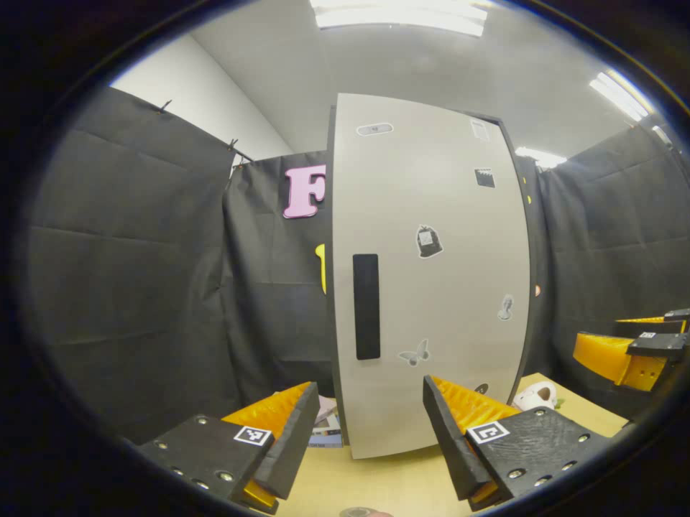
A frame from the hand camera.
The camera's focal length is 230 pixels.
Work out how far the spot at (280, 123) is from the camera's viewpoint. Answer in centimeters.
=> Approximately 126.9 centimetres
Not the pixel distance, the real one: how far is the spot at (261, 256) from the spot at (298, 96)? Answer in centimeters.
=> Approximately 116.0 centimetres
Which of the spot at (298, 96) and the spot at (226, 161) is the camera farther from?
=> The spot at (298, 96)
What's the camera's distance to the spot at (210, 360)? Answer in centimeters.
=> Approximately 43.2 centimetres
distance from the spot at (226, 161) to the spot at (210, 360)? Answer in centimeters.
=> Approximately 63.8 centimetres
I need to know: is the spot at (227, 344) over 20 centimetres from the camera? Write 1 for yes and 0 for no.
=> 1
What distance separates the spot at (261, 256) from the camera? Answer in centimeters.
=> Approximately 54.2 centimetres
